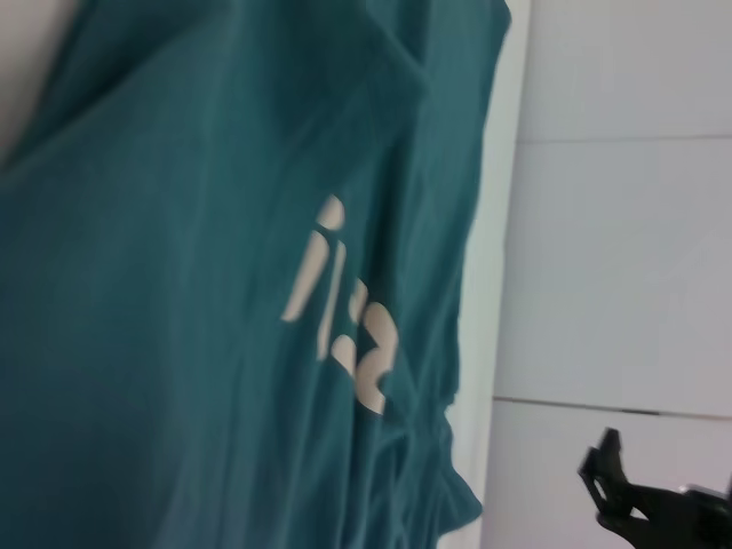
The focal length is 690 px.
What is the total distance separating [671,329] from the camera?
2.851 feet

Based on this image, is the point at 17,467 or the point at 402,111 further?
the point at 402,111

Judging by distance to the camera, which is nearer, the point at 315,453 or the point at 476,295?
the point at 315,453

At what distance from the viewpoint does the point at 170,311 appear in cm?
15.2

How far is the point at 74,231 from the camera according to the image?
4.71 inches

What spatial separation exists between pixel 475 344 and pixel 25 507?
0.613m

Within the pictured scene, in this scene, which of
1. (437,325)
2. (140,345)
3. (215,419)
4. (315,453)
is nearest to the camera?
(140,345)

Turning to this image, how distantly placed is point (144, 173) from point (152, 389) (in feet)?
0.150

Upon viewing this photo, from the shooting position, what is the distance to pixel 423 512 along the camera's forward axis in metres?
0.439

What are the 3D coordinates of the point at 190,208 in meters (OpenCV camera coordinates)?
(-0.037, -0.016, 0.155)

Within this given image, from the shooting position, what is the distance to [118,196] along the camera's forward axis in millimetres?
127

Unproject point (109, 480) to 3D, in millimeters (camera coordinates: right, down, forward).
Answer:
(-49, 39, 138)

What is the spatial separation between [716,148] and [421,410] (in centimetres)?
70.1

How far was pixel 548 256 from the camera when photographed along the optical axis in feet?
3.118

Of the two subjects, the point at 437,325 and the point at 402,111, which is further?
the point at 437,325

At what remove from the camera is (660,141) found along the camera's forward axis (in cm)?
95.6

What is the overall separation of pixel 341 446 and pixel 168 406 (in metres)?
0.139

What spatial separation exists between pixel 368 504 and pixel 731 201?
0.788m

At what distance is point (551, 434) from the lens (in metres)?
0.872

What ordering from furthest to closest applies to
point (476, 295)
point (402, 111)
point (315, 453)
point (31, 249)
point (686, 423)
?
point (686, 423), point (476, 295), point (402, 111), point (315, 453), point (31, 249)

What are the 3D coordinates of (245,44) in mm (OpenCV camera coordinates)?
(-31, -64, 190)

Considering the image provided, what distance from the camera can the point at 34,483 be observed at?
12.2cm

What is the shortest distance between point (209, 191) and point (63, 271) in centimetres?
6.2
